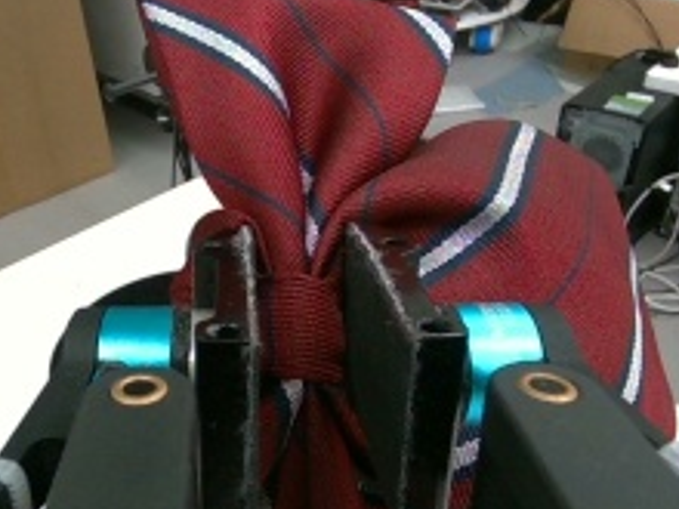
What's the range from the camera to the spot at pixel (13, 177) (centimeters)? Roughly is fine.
179 cm
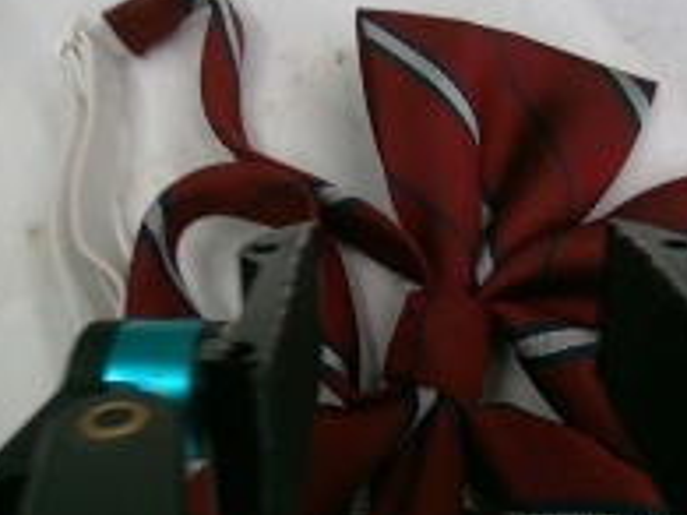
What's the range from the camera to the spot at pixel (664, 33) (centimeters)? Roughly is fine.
15 cm
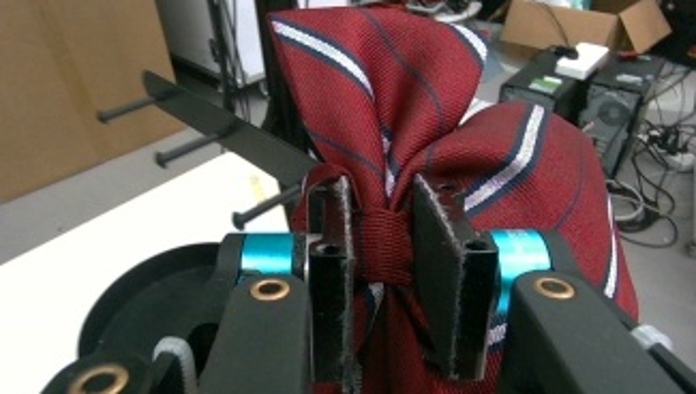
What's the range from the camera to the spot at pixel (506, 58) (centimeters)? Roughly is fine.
252 cm
